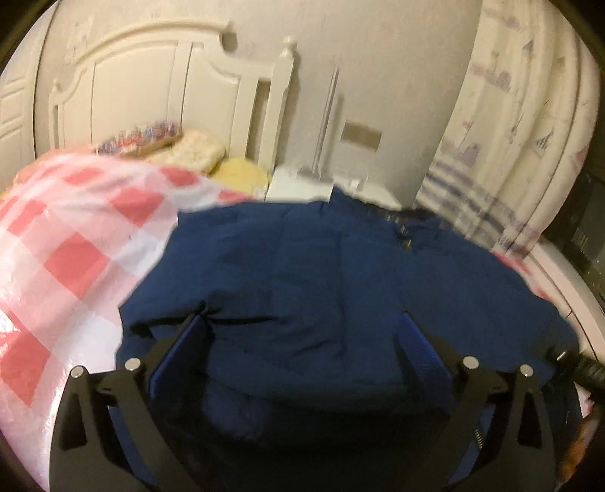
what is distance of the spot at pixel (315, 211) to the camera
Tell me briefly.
The spot at pixel (315, 211) lies at roughly 29.3 centimeters from the camera.
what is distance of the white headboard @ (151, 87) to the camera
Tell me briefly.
The white headboard @ (151, 87) lies at roughly 69.9 centimeters from the camera.
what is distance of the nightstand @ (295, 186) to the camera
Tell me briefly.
The nightstand @ (295, 186) lies at roughly 82.4 centimeters from the camera.
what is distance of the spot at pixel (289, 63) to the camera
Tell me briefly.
The spot at pixel (289, 63) lies at roughly 68.6 centimeters from the camera.
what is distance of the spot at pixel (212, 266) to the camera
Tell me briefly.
The spot at pixel (212, 266) lies at roughly 14.6 centimeters from the camera.
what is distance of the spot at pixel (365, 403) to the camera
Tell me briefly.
The spot at pixel (365, 403) lies at roughly 9.2 centimeters from the camera.
